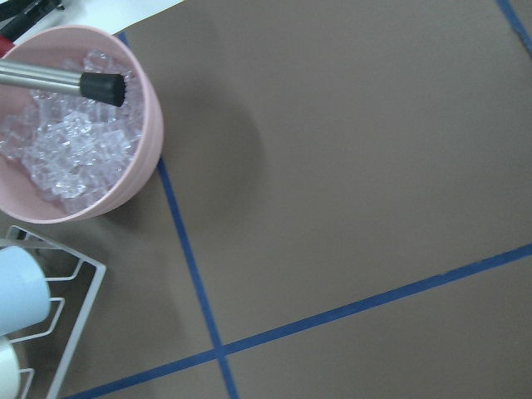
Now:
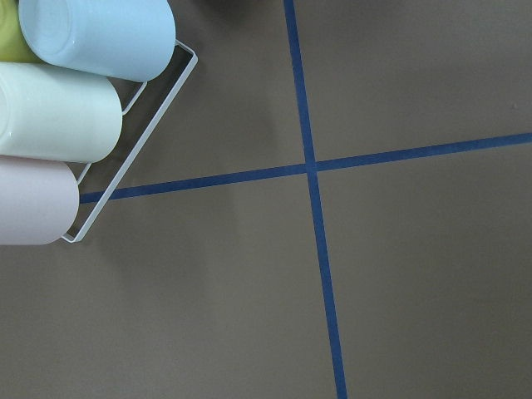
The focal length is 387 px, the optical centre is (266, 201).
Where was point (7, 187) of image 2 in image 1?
out of view
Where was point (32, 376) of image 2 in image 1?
out of view
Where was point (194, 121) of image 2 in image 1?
[107, 325]
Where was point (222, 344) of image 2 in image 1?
out of view
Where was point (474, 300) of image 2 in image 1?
out of view
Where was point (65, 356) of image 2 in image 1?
out of view
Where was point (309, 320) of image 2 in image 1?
out of view
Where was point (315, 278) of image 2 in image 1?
out of view
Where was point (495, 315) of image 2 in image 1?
out of view
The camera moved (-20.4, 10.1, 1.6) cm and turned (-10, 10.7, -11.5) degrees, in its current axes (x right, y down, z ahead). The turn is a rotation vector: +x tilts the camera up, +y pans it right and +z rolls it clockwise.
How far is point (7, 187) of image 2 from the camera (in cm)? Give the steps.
Same point in image 1: out of view, so can't triangulate
Estimated depth: about 25.5 cm
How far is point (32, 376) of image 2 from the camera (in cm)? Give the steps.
Same point in image 1: out of view, so can't triangulate
Estimated depth: about 39.9 cm
